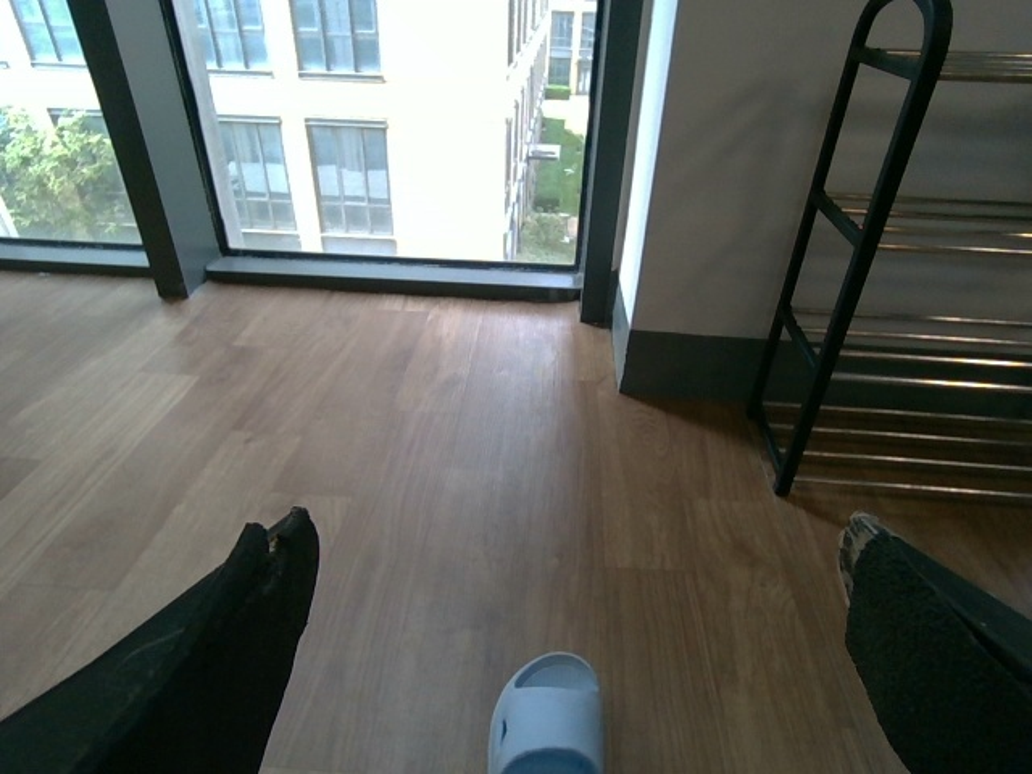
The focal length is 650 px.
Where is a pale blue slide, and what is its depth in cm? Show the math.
Location: (521, 742)
Endpoints: (494, 713), (600, 713)
Apparent size = 600 - 494 = 106 px
True size ~ 8.7 cm
Depth = focal length * true size / apparent size = 650 * 8.7 / 106 = 53.3 cm
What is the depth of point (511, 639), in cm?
65.1
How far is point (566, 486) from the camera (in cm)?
83.4
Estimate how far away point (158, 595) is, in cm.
68.6
